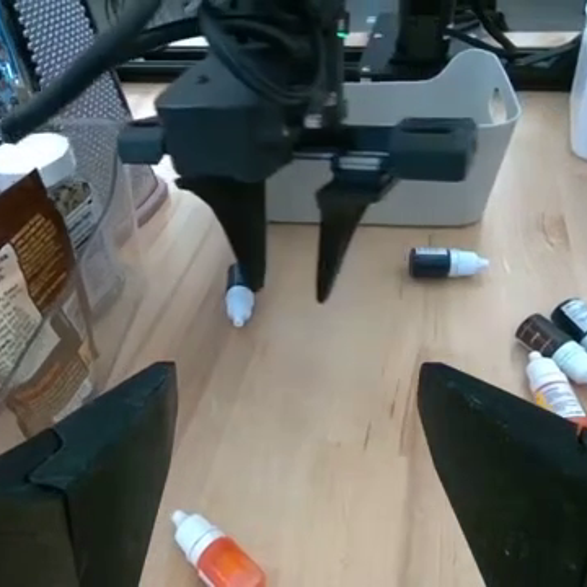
Prompt: Before grasping the grey plastic bin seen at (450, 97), does the gripper need to go left? (yes/no)
Response: No.

Prompt: In gripper-forward terms, how far away is the grey plastic bin from the tips (millimetres)? No need to be exact.
Response: 344mm.

Prompt: move needed by the fingertips to reach the orange-capped bottle seen at (214, 561), gripper frame
(in millimetres) No need to be exact.
Response: Left 26mm, down 115mm, forward 65mm.

